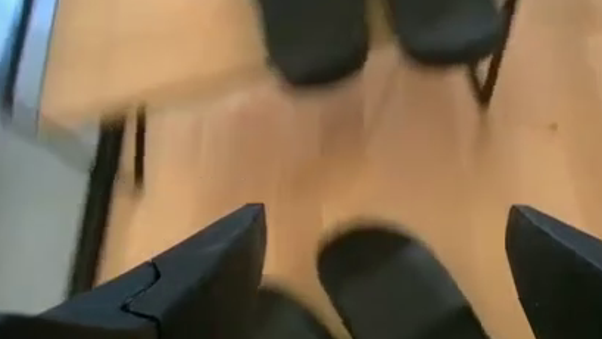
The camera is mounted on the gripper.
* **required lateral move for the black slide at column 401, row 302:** Right.
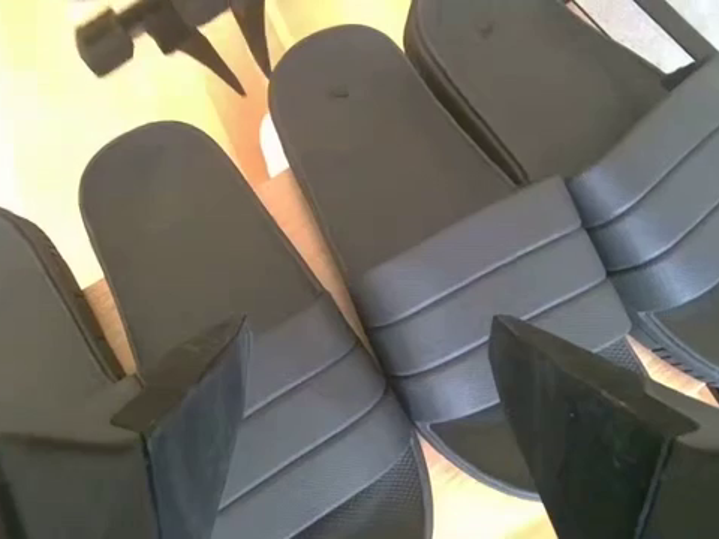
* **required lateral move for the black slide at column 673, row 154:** Right.
